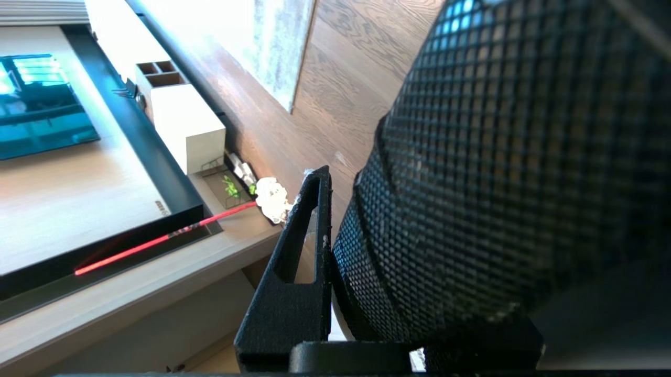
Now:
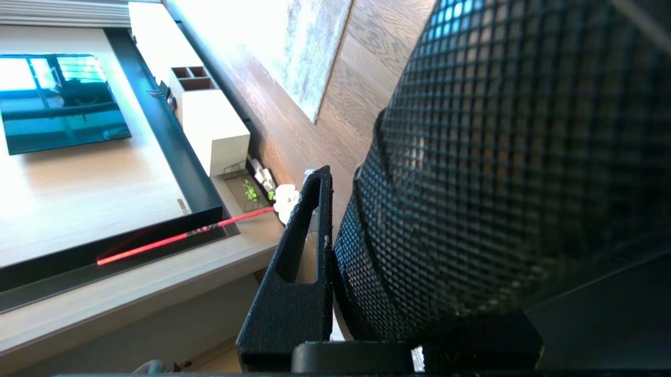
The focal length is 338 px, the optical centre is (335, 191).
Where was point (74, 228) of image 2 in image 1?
[46, 239]
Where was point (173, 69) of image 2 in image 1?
[138, 65]
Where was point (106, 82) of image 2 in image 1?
[68, 84]
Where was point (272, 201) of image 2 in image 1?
[254, 195]
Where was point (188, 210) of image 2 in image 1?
[168, 211]
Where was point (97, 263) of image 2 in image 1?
[75, 273]
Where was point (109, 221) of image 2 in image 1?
[84, 229]
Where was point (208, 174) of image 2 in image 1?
[186, 172]
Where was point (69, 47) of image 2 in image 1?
[25, 47]
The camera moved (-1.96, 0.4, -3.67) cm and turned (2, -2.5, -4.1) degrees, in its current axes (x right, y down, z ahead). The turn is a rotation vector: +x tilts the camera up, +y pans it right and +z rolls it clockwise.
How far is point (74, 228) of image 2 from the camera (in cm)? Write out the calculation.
Match in image 1: (46, 239)
Lens distortion: small
Without the rotation = (46, 239) rotated by (-2, 2.5, 4.1) degrees = (66, 229)
Disparity in x = 66 − 74 = -8 px, too small to triangulate
Depth by eye ≈ 219.7 cm
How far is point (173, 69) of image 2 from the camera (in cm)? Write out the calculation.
Match in image 1: (138, 65)
Lens distortion: small
Without the rotation = (138, 65) rotated by (-2, 2.5, 4.1) degrees = (168, 68)
Disparity in x = 168 − 173 = -5 px, too small to triangulate
Depth by eye ≈ 303.3 cm
